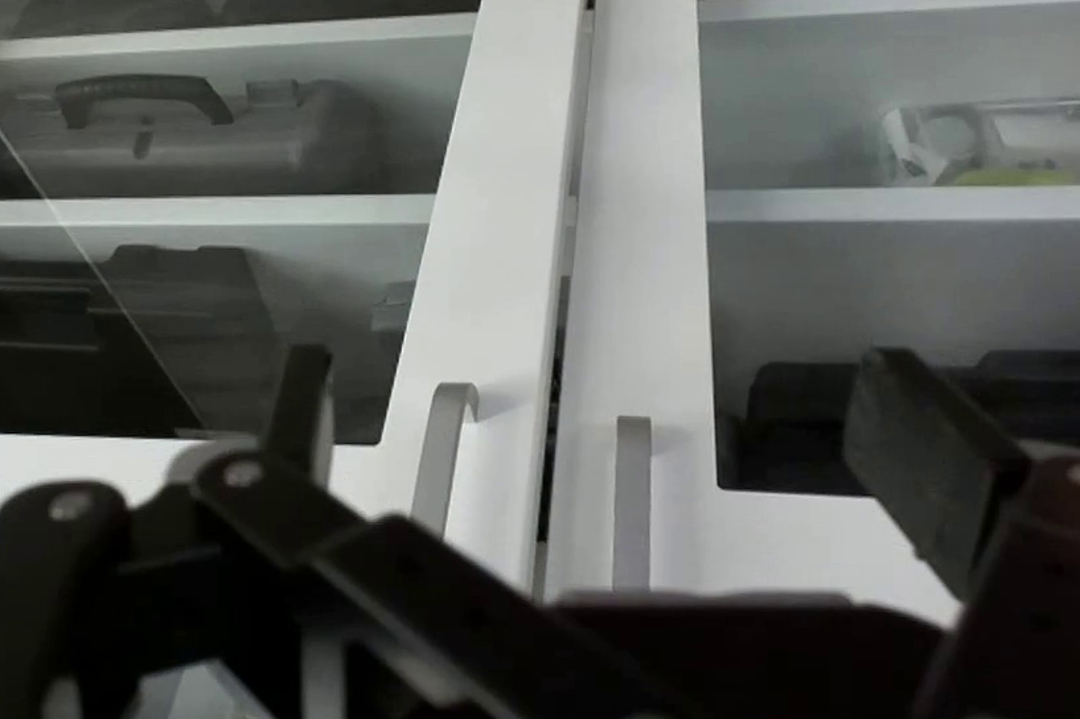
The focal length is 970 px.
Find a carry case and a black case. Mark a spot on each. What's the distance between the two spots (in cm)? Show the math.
Carry case: pixel (163, 144), depth ~ 75.4 cm
Black case: pixel (21, 349), depth ~ 66.6 cm
Gap across the image ~ 17.0 cm
Depth gap = 75.4 - 66.6 = 8.8 cm
Straight-line distance = sqrt(gap across the image**2 + depth gap**2) = sqrt(17.0**2 + 8.8**2) = 19.1 cm
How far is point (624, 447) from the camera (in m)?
0.37
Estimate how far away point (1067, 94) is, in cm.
67.6
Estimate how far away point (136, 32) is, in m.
0.84
